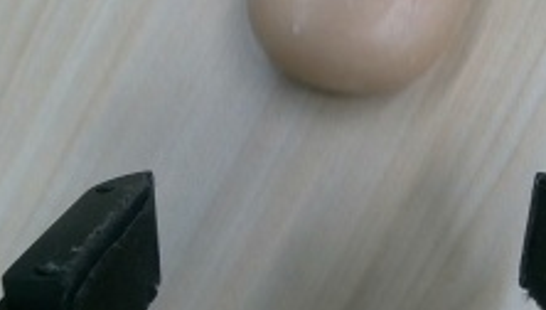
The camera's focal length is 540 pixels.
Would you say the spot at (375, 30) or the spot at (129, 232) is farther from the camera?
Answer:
It would be the spot at (375, 30).
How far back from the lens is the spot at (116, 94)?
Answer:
It's about 15.9 cm away.
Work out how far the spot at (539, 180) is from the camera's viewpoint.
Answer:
I'd estimate 9.0 cm.
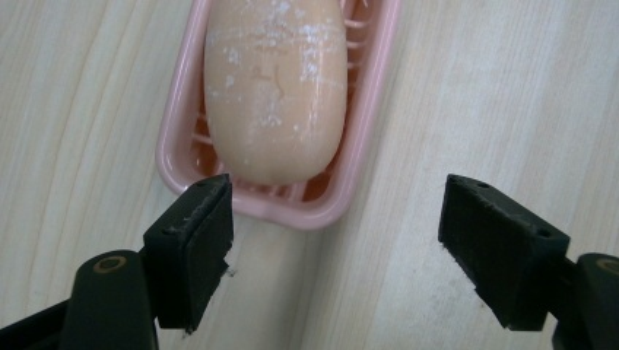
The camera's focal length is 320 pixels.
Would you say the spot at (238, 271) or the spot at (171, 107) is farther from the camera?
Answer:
It would be the spot at (238, 271).
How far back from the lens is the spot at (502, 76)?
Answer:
It's about 15.9 cm away.
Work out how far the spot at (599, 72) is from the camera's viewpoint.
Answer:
I'd estimate 15.7 cm.
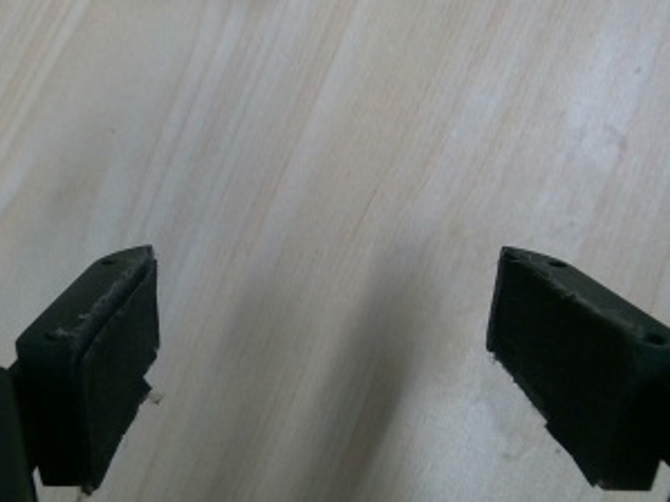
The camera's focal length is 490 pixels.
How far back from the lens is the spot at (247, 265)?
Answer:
It's about 13.3 cm away.
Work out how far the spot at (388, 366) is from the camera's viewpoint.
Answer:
I'd estimate 13.3 cm.
